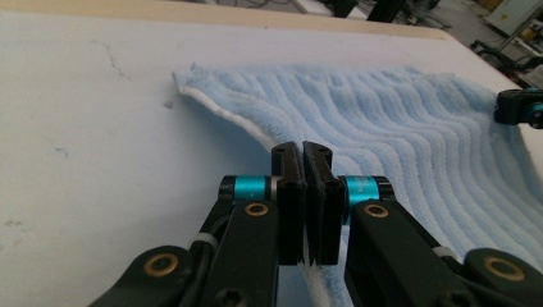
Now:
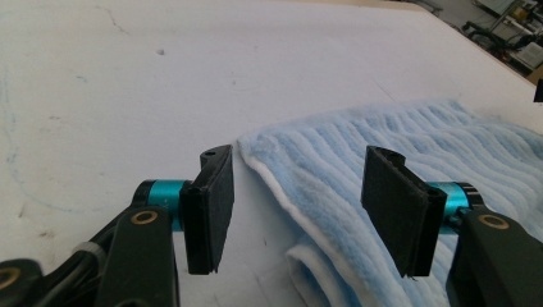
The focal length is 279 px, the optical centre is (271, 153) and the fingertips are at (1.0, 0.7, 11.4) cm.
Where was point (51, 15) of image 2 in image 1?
[34, 55]
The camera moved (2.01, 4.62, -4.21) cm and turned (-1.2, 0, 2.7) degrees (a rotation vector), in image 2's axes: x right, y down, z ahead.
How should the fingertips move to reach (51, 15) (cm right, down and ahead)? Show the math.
Same point in image 1: (34, 55)
Lens distortion: small
Corrected for the turn = (34, 55) rotated by (1.2, 0, -2.7) degrees = (28, 60)
Shift in y = 60 - 15 = 45 px
Pixels from centre = 60 - 153 = -93 px
Depth = (focal length · move down - pixels from centre · move ahead) / shift = (279 · 4.62 - (-93) · (-4.21)) / 45 = (1288.98 - 391.53) / 45 = 897.45 / 45 = 19.9 cm
Right of the camera ≈ -15.8 cm
Down from the camera ≈ -9.9 cm
From the fingertips = (right, down, depth) - fingertips = (-15.8, -9.9, 19.9) - (1.0, 0.7, 11.4) = (-16.8, -10.6, 8.5) cm
Between the fingers? no
